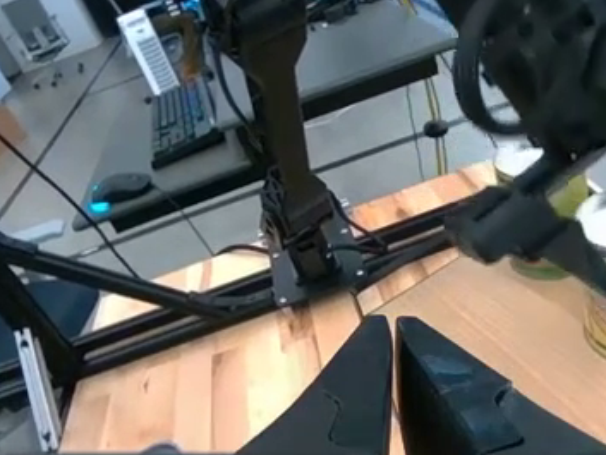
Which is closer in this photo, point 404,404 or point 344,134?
point 404,404

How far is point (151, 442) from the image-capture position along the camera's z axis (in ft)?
2.095

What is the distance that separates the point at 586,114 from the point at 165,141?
39.75 inches

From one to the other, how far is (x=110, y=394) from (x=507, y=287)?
0.529m

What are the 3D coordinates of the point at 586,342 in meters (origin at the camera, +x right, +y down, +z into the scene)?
(0.199, 0.081, 0.373)

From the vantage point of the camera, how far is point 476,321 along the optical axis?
424 mm

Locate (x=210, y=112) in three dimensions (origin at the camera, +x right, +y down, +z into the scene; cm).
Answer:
(-19.2, -24.2, 119.2)

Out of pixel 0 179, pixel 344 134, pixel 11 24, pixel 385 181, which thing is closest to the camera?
pixel 385 181

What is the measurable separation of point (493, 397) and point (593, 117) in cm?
20.6

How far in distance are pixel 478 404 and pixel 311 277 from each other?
0.674m

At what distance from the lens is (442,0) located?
0.860 feet

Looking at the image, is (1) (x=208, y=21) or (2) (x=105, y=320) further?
(2) (x=105, y=320)

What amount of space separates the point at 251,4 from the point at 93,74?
5.499 m

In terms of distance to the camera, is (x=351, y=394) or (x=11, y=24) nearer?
(x=351, y=394)

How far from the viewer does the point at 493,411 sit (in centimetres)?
6.5

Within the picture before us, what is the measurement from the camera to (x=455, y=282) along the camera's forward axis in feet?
1.529

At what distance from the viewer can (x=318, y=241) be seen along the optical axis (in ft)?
2.356

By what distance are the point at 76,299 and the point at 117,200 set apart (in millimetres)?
197

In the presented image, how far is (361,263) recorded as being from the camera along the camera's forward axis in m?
0.734

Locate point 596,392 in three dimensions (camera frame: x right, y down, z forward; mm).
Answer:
(189, 106, 341)

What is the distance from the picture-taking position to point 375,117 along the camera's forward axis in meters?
3.115

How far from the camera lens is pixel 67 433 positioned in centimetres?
69.5

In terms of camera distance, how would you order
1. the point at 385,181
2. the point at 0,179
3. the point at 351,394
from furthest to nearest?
1. the point at 0,179
2. the point at 385,181
3. the point at 351,394
